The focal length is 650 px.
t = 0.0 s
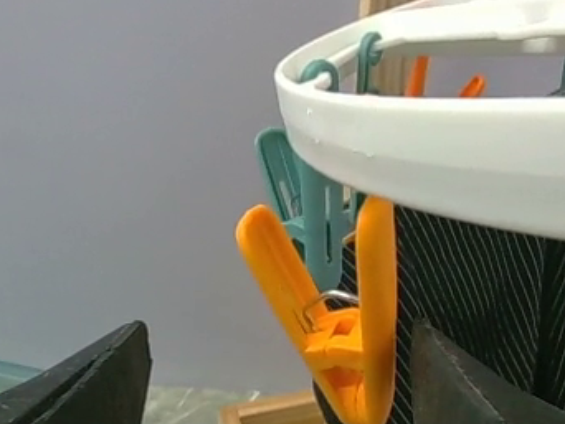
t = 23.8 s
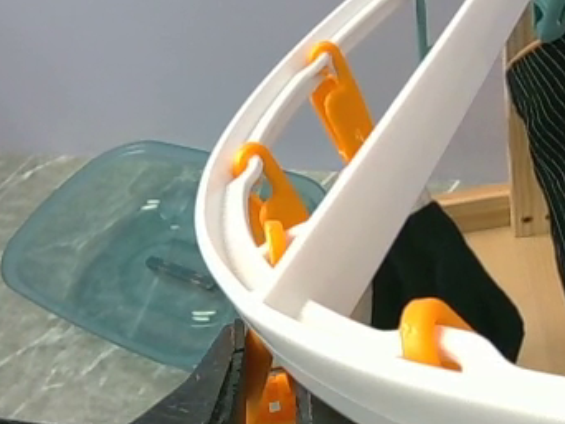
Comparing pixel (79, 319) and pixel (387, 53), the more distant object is pixel (79, 319).
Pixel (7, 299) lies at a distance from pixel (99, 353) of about 189 mm.
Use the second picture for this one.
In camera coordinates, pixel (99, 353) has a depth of 717 mm.
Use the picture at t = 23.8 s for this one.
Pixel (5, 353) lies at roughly 763 mm from the camera.
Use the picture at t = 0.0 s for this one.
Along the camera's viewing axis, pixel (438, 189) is 99 mm out.
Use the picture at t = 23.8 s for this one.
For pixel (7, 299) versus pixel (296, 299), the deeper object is pixel (7, 299).
